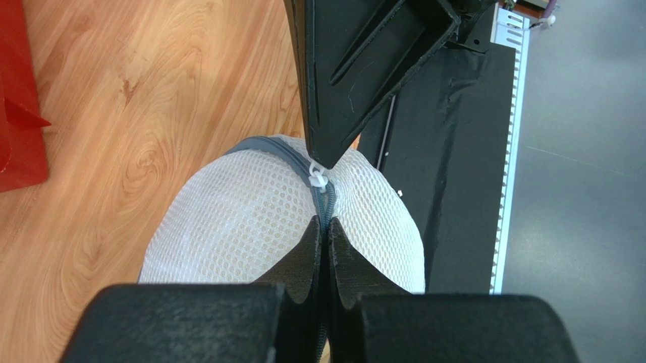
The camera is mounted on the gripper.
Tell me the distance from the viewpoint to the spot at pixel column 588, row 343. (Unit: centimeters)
Estimated at 28.9 centimeters.

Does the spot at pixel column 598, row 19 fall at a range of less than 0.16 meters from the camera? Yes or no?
No.

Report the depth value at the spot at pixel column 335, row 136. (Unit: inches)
Roughly 5.6 inches.

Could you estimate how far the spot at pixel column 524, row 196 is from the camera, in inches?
Close to 12.3 inches.

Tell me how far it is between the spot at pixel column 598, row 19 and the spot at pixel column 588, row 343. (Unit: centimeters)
About 35.9 centimeters, straight-line.

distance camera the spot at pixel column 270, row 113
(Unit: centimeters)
I'd say 29.3 centimeters.

